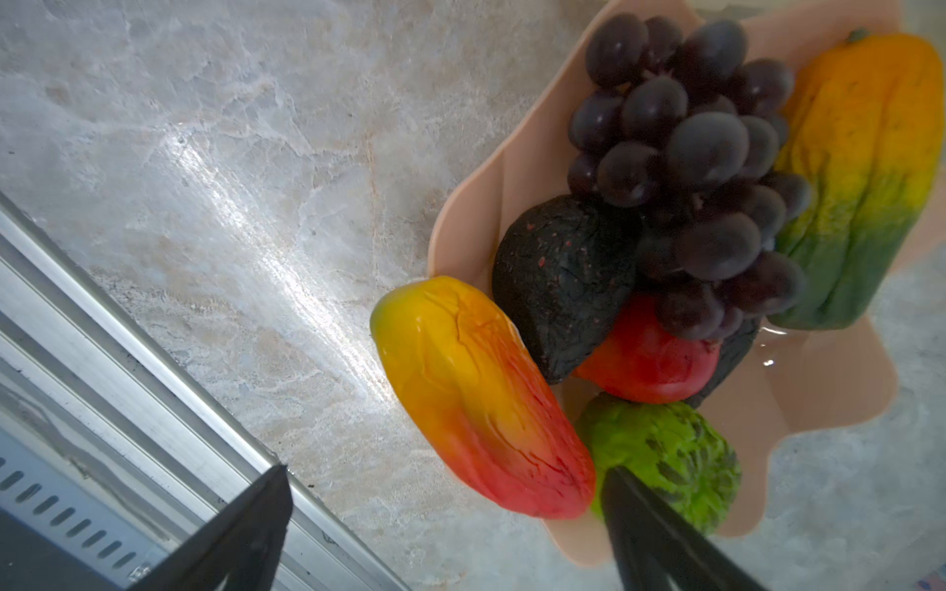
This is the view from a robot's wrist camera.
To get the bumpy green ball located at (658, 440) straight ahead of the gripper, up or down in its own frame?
Go down.

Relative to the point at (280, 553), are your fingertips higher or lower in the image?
In the image, the fingertips appear higher than the point at (280, 553).

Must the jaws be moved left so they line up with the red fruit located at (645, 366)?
No.

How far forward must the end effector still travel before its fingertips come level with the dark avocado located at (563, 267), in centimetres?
That'd be 6.4cm.

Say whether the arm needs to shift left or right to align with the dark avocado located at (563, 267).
Confirmed: right.

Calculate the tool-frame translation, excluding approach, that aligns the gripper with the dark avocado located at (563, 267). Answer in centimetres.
Move 4.4cm to the right and 3.7cm up.

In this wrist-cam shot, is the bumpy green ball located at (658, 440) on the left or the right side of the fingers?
Right, that's it.

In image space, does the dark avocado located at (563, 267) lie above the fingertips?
Yes.

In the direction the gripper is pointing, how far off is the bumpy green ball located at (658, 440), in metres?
That'd be 0.043m.

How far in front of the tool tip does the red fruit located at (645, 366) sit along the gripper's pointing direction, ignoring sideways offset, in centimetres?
Something like 5.7cm.

